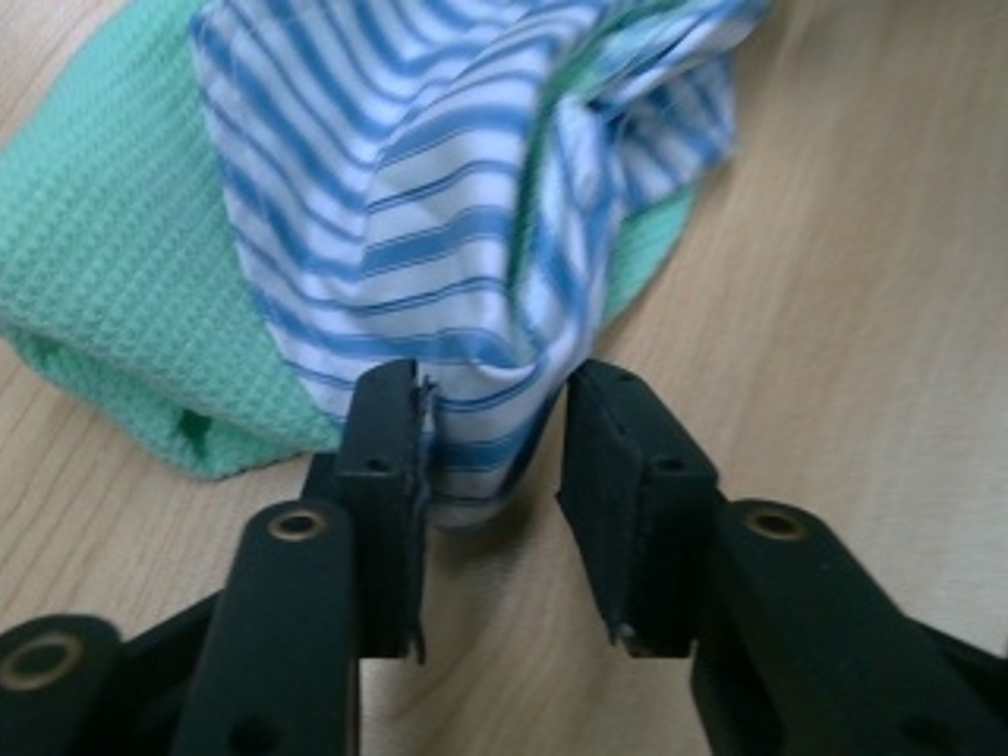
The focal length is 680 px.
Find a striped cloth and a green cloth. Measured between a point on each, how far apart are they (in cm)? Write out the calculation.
Striped cloth: at (448, 190), depth ~ 9.7 cm
Green cloth: at (108, 285), depth ~ 10.6 cm
Offset across the image ~ 5.4 cm
Depth offset = 10.6 - 9.7 = 0.9 cm
Distance = sqrt(offset across the image**2 + depth offset**2) = sqrt(5.4**2 + 0.9**2) = 5.5 cm
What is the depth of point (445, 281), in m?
0.095
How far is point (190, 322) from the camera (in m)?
0.114
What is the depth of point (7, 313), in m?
0.102
